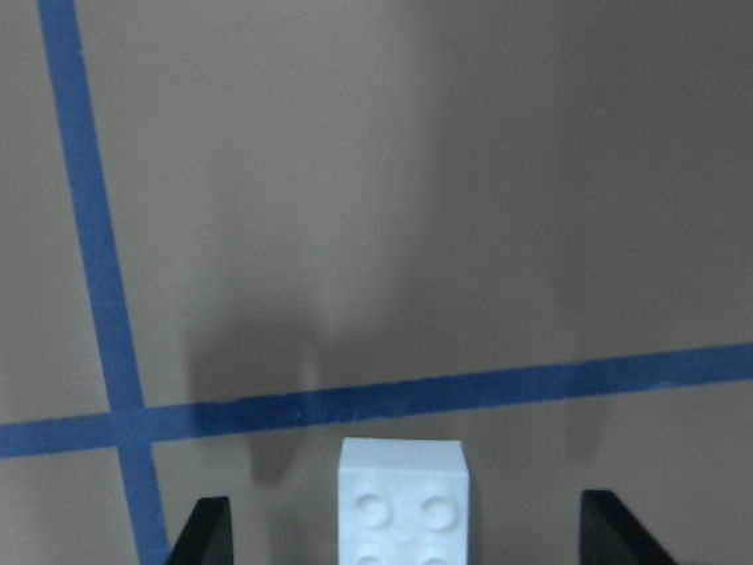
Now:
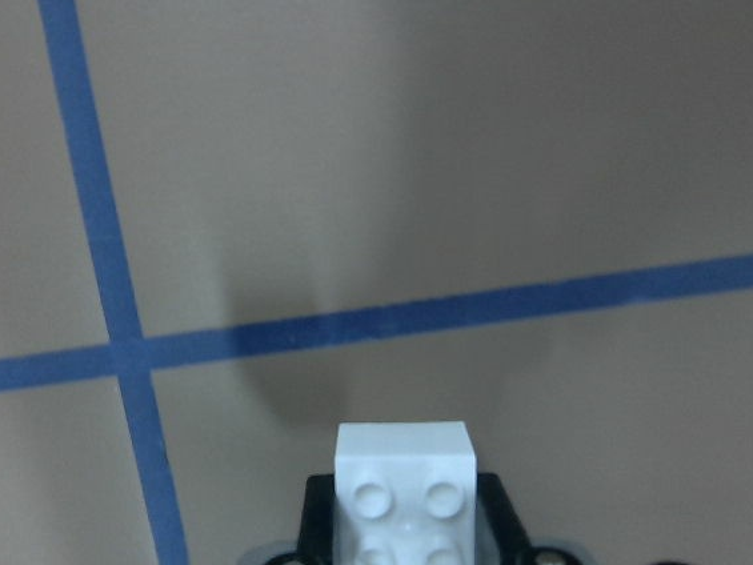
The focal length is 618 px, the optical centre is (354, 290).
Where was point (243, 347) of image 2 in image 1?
[246, 421]
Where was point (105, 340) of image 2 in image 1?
[106, 409]
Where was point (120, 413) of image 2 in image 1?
[119, 485]
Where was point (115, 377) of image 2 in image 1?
[115, 449]
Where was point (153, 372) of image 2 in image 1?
[154, 445]
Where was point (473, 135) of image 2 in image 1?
[490, 209]
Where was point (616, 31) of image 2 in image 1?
[641, 104]
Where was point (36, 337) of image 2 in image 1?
[37, 404]
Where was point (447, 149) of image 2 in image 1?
[462, 223]
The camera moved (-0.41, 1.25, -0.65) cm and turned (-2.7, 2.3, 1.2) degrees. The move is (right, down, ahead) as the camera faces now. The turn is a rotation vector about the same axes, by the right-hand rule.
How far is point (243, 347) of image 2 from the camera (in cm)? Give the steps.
In image 1: (246, 421)
Lens distortion: small
Corrected for the turn = (246, 421) rotated by (2.7, -2.3, -1.2) degrees = (224, 394)
Parallax in y = 394 - 347 = 47 px
Pixels from centre = 394 - 290 = 104 px
Depth = (focal length * move down - pixels from centre * move ahead) / parallax = (618 * 1.25 - 104 * (-0.65)) / 47 = (772.5 - (-67.6)) / 47 = 840.1 / 47 = 17.9 cm
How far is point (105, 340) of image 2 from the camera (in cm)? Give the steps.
In image 1: (106, 409)
Lens distortion: small
Corrected for the turn = (106, 409) rotated by (2.7, -2.3, -1.2) degrees = (81, 386)
Parallax in y = 386 - 340 = 46 px
Pixels from centre = 386 - 290 = 96 px
Depth = (focal length * move down - pixels from centre * move ahead) / parallax = (618 * 1.25 - 96 * (-0.65)) / 46 = (772.5 - (-62.4)) / 46 = 834.9 / 46 = 18.1 cm
